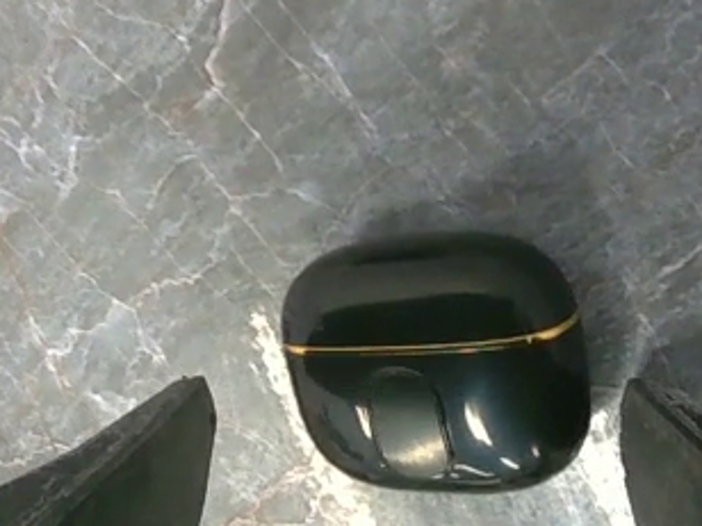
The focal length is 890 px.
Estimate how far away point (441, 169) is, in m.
0.156
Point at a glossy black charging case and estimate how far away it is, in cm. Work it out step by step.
Position in the image: (436, 344)
Opposite edges: (290, 371), (583, 355)
Size in pixels = √((583 - 290)² + (371 - 355)²) = 293 px
True size ≈ 5.0 cm
Distance from the camera = focal length × true size / size in pixels = 890 × 5.0 / 293 = 15.2 cm
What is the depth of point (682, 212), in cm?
14.0
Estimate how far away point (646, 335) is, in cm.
14.9
